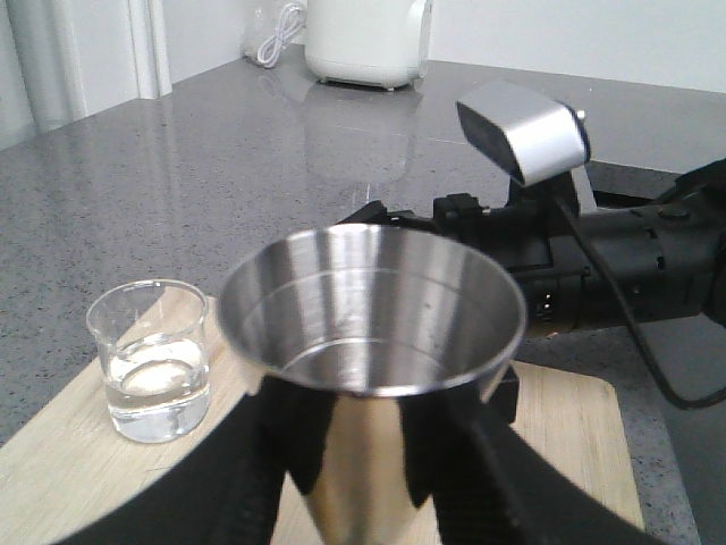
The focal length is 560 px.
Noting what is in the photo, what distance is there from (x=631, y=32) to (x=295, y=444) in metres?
1.309

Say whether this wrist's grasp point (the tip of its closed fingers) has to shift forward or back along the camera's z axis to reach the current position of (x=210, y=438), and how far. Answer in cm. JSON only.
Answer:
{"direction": "back", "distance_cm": 3.3}

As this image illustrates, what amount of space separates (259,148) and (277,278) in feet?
1.977

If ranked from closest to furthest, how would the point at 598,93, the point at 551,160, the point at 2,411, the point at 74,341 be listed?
the point at 551,160, the point at 2,411, the point at 74,341, the point at 598,93

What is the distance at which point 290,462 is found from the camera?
0.089 m

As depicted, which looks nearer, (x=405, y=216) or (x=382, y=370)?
(x=382, y=370)

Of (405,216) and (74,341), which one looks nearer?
(405,216)

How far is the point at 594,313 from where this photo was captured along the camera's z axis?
25.3cm

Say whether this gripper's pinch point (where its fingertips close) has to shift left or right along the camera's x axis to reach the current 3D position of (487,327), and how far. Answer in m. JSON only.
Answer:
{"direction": "right", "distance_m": 0.022}

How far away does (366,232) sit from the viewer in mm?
109

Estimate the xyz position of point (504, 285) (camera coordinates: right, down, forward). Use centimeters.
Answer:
(2.4, 0.6, 9.4)

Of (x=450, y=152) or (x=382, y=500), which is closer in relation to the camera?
(x=382, y=500)

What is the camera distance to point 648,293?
254 millimetres

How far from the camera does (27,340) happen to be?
0.341 m

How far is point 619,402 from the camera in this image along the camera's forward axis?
1.096ft

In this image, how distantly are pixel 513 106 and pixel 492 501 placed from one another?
17.0 centimetres

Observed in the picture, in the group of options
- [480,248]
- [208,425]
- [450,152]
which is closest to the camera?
[480,248]

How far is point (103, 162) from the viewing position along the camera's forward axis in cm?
60.1

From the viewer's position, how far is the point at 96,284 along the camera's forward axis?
400 mm

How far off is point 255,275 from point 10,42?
66.8cm

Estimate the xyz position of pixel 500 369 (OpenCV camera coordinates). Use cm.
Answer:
(2.0, 1.8, 8.3)

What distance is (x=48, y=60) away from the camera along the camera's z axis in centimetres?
66.5

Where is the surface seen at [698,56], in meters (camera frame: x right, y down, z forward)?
(0.686, -0.397, 1.159)

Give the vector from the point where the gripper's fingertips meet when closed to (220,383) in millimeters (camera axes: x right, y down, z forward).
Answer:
(-75, 37, 178)

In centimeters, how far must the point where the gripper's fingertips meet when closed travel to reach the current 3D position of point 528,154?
13.1

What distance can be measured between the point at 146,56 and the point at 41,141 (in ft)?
0.778

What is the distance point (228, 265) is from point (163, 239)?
0.069m
